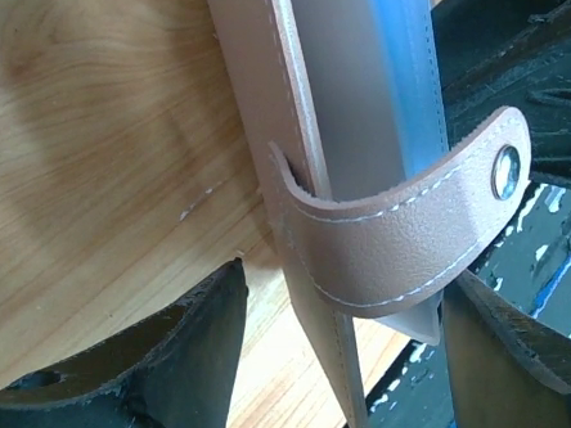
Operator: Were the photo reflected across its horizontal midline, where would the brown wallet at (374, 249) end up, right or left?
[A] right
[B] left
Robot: [A]
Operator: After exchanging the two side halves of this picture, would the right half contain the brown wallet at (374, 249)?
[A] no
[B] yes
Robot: [A]
